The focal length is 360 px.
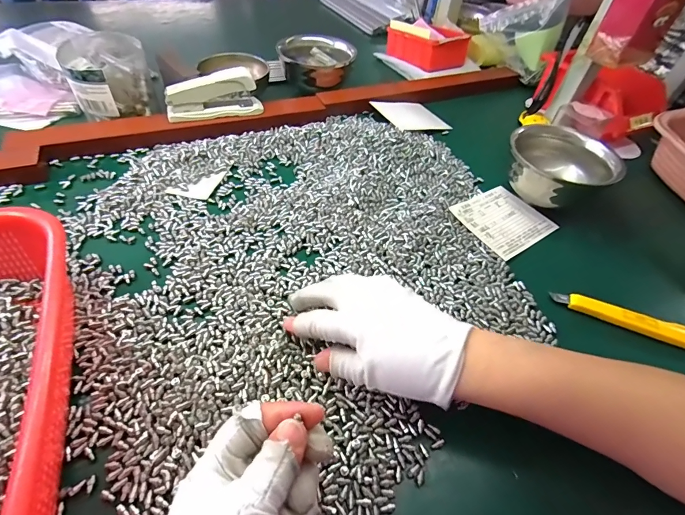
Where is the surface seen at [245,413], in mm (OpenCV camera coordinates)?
(-54, 87, 202)

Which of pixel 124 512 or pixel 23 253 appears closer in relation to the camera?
pixel 124 512

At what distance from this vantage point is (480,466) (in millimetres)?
258

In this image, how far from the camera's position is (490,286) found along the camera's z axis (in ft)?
1.19

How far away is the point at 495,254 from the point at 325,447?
0.934ft

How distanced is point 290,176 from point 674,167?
50.5 centimetres

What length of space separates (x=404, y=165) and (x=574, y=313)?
26.0 centimetres

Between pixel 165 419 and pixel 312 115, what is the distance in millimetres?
444

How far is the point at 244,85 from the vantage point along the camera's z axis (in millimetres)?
479

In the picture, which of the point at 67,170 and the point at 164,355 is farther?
the point at 67,170

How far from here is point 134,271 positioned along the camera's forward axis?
13.62 inches

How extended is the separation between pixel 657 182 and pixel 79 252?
74.2cm

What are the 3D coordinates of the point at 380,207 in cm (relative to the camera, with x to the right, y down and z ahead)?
(4.6, -5.9, 43.1)

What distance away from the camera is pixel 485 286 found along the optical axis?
1.184 ft

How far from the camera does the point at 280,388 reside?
0.902 feet

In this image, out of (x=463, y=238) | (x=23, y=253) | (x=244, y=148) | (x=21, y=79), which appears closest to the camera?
(x=23, y=253)

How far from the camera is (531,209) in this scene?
1.478 ft

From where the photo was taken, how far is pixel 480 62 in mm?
707

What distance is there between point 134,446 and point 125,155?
1.188 feet

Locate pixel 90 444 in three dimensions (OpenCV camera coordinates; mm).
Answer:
(-171, 127, 245)

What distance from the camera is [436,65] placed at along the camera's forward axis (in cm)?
64.0

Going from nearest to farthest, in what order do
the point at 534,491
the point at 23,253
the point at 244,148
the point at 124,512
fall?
the point at 124,512
the point at 534,491
the point at 23,253
the point at 244,148

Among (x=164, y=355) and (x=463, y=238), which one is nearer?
(x=164, y=355)
